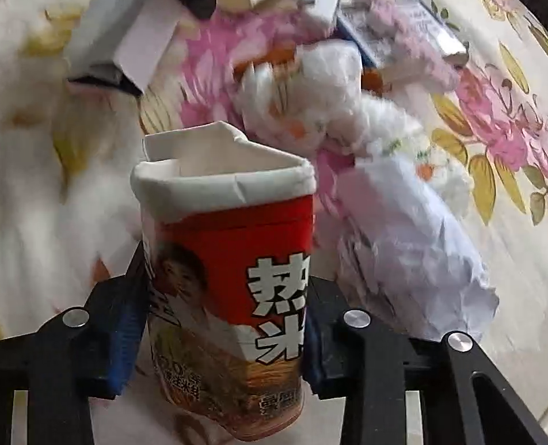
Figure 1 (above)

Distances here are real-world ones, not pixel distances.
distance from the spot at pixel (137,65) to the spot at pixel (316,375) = 13.8 cm
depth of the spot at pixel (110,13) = 13.1 cm
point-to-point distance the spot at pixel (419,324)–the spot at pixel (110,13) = 18.6 cm
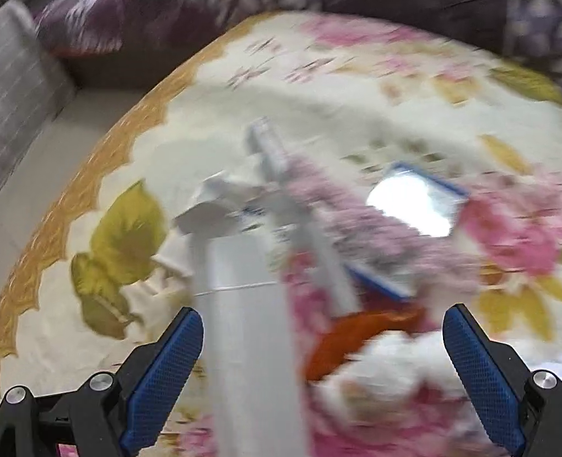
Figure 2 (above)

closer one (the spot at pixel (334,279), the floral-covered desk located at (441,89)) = the spot at pixel (334,279)
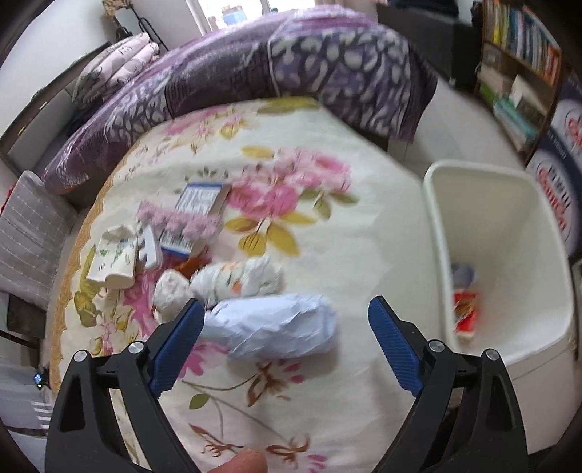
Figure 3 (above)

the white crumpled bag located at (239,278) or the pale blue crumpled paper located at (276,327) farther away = the white crumpled bag
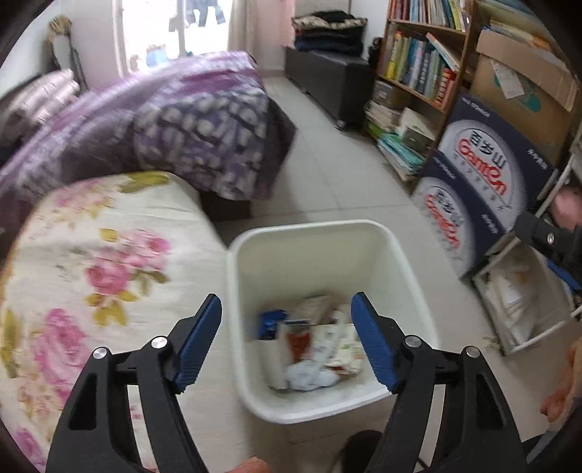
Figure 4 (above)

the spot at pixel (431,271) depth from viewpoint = 56.9 cm
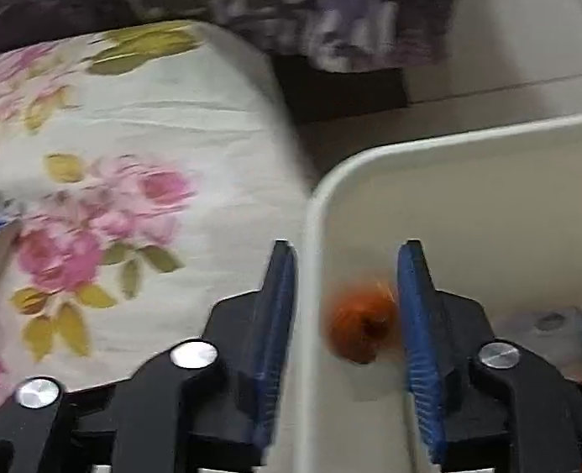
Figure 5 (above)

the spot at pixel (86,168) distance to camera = 35.1 cm
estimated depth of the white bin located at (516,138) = 25.0 cm
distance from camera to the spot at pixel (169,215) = 30.8 cm
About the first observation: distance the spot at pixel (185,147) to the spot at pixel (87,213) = 7.9 cm
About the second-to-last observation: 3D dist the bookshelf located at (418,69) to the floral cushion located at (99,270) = 111.5 cm
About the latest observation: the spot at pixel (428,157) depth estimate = 26.6 cm
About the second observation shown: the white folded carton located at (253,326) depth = 15.9 cm
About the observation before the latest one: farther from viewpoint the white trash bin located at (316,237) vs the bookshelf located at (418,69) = the bookshelf
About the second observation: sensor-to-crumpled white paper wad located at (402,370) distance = 13.9 cm
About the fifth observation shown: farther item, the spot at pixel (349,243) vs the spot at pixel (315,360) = the spot at pixel (349,243)
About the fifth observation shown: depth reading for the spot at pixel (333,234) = 27.3 cm
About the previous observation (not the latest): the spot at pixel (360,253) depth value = 33.4 cm
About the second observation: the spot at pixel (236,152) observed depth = 29.8 cm
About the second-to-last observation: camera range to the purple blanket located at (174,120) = 36.1 cm
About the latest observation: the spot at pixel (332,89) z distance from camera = 59.9 cm
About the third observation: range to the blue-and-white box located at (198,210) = 22.7 cm
